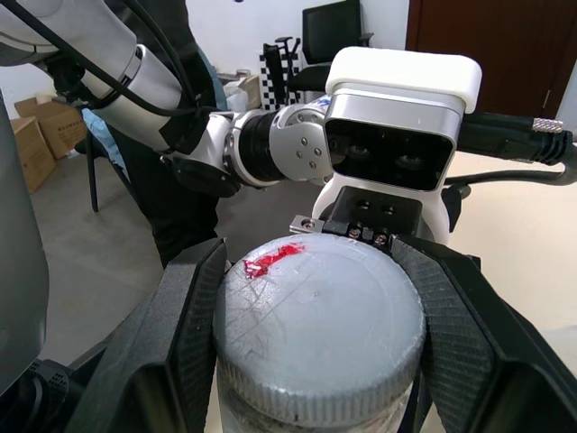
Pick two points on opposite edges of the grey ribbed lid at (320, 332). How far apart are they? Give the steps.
Physical size ≈ 4.4 cm
Endpoints: (214, 332), (425, 332)
Size in the image = 425 - 214 = 211 px
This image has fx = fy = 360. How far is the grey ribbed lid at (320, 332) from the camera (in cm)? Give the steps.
Distance from the camera = focal length * physical size / size in the image = 360 * 4.4 / 211 = 7.5 cm
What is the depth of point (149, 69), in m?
0.281
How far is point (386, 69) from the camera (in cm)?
12.0
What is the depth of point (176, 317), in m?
0.063
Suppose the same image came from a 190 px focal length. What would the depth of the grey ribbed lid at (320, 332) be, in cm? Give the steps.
Distance from the camera = focal length * physical size / size in the image = 190 * 4.4 / 211 = 4.0 cm
